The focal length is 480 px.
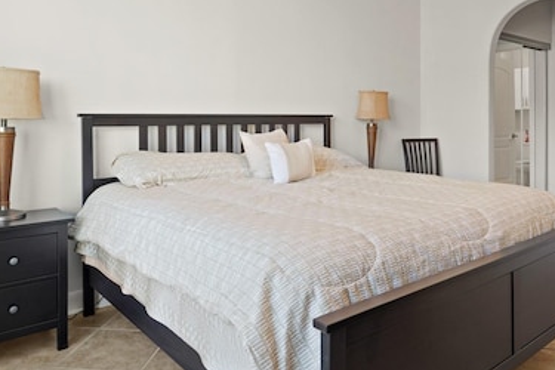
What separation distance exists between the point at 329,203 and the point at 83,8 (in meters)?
1.92

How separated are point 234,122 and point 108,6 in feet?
3.71

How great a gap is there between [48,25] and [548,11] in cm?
518

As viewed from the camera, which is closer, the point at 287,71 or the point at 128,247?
the point at 128,247

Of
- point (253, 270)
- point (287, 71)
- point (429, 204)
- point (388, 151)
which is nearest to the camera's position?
point (253, 270)

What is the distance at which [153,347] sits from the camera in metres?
2.56

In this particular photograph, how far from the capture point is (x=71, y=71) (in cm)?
286

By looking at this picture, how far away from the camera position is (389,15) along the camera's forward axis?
4.54m

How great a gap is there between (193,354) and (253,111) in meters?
2.16

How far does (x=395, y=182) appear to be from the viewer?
282cm

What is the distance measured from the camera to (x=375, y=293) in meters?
1.44

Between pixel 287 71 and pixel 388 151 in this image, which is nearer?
pixel 287 71

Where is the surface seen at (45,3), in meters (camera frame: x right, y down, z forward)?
(-1.33, -1.04, 2.73)

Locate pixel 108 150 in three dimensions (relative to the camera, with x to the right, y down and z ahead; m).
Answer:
(-1.05, -0.23, 3.05)

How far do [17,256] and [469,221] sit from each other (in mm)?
2033

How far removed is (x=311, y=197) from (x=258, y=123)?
1413 mm

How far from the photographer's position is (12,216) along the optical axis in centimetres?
242

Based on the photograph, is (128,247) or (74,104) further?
(74,104)

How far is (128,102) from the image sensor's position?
3077mm

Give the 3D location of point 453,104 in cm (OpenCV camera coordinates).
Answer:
(177, -81, 467)

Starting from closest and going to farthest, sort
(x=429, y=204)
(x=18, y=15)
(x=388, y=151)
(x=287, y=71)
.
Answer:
(x=429, y=204) → (x=18, y=15) → (x=287, y=71) → (x=388, y=151)

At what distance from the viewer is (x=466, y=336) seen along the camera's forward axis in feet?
5.46

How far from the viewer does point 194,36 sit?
10.9 ft
